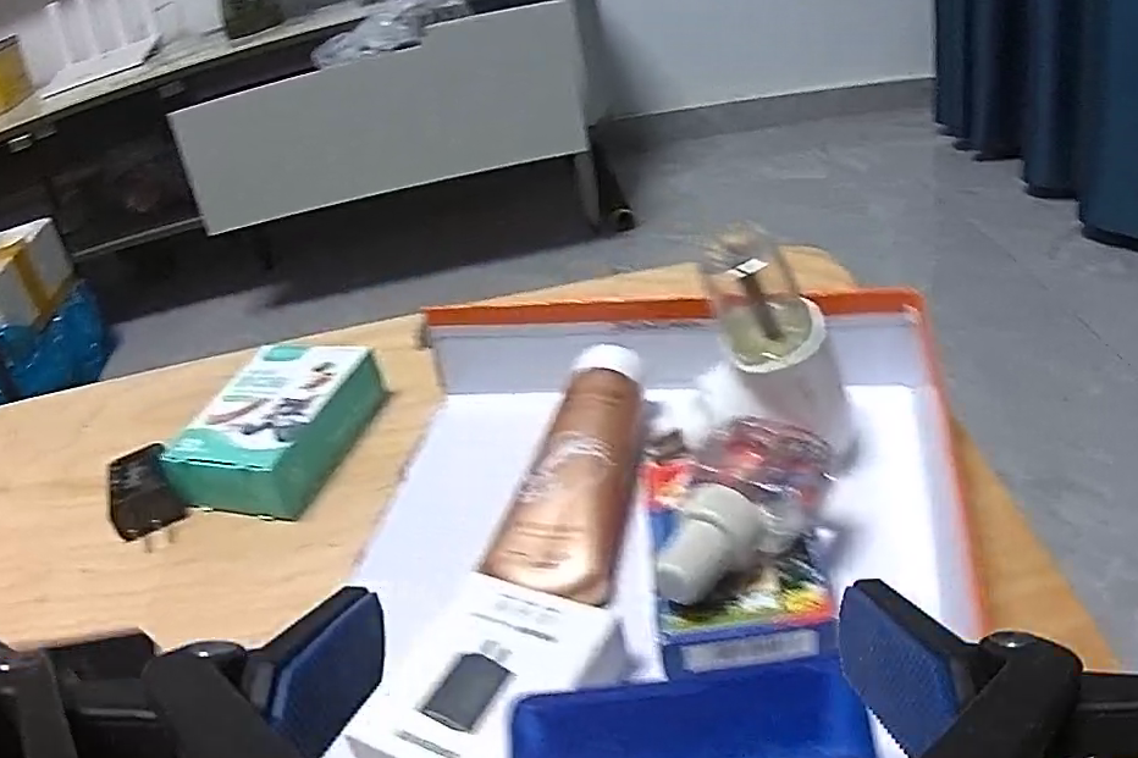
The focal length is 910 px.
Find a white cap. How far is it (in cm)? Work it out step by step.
Location: (723, 529)
Opposite edges: (686, 603), (736, 489)
Apparent size = sqrt((736 - 686)**2 + (603 - 489)**2) = 124 px
Actual size ~ 4.1 cm
Distance from the camera = focal length * actual size / apparent size = 910 * 4.1 / 124 = 30.1 cm
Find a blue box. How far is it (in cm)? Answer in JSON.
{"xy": [763, 754], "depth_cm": 22.1}
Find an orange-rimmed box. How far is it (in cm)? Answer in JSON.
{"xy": [899, 524], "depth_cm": 33.2}
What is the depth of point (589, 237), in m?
1.53
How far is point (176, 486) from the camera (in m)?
0.41
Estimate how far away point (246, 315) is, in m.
1.48
